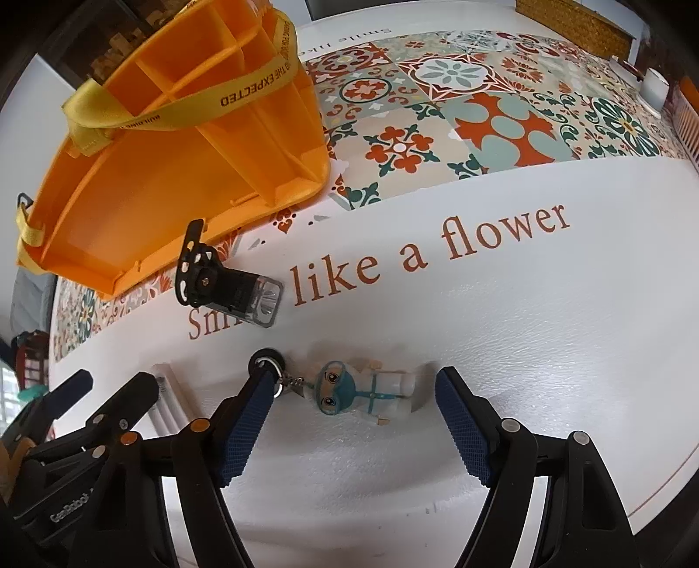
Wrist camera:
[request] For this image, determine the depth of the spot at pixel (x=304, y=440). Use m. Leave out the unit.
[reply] 0.134
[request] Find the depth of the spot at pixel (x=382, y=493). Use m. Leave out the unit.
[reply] 0.116
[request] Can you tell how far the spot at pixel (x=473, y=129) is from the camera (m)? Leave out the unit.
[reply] 0.159
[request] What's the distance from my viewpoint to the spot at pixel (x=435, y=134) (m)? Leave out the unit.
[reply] 0.165
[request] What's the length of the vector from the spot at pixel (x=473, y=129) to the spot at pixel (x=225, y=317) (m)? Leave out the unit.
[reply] 0.228
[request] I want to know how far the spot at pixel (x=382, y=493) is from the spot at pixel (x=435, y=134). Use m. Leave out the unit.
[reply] 0.235
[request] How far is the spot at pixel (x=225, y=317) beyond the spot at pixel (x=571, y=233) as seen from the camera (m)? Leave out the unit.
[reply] 0.045
